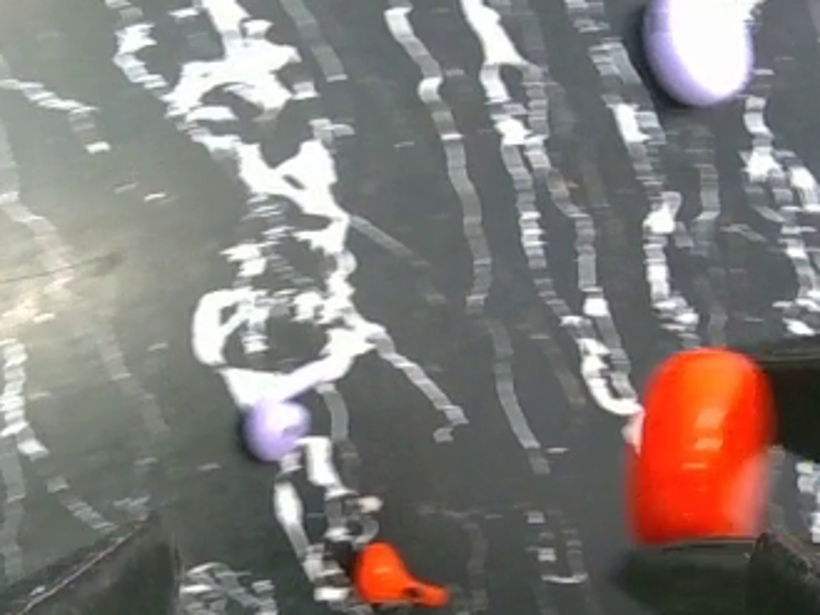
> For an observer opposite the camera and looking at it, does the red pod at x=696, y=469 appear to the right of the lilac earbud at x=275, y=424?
no
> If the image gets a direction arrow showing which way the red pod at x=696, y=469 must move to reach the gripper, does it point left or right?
left
